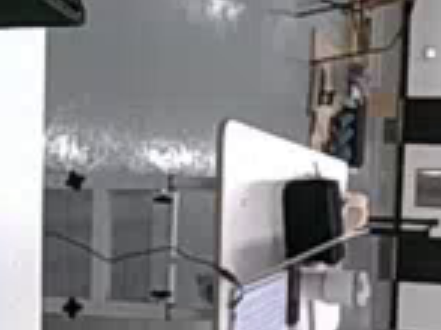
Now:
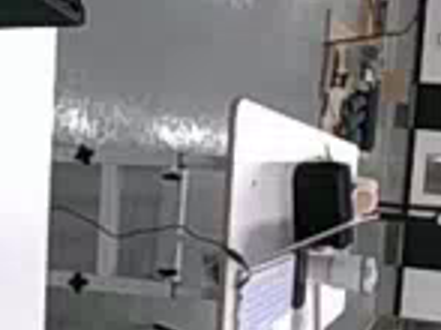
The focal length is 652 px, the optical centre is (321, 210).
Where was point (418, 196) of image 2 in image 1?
[410, 210]
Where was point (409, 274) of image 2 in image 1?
[403, 288]
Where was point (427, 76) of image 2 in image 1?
[413, 91]
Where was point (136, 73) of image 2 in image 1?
[124, 98]
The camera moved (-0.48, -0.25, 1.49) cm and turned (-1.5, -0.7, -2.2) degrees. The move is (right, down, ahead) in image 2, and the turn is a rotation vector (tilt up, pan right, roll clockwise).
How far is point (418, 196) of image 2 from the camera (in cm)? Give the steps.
Same point in image 1: (410, 210)
Lens distortion: small
With the camera's turn undone = (410, 210) rotated by (1.5, 0.7, 2.2) degrees = (418, 196)
Disparity in x = 418 - 418 = 0 px, too small to triangulate
Estimated depth ≈ 1019.0 cm
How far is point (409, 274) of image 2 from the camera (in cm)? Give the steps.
Same point in image 1: (403, 288)
Lens distortion: small
With the camera's turn undone = (403, 288) rotated by (1.5, 0.7, 2.2) degrees = (408, 274)
Disparity in x = 408 - 409 = -1 px, too small to triangulate
Estimated depth ≈ 1022.6 cm
